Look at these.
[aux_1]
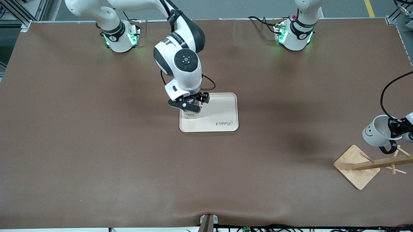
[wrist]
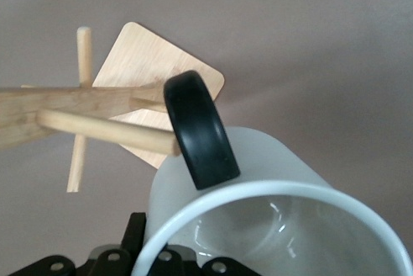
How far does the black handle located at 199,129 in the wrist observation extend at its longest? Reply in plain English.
Maybe 40 millimeters.
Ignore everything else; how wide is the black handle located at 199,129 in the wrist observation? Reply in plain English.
16 millimeters or so.
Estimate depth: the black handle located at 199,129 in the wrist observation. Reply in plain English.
Approximately 108 millimeters.
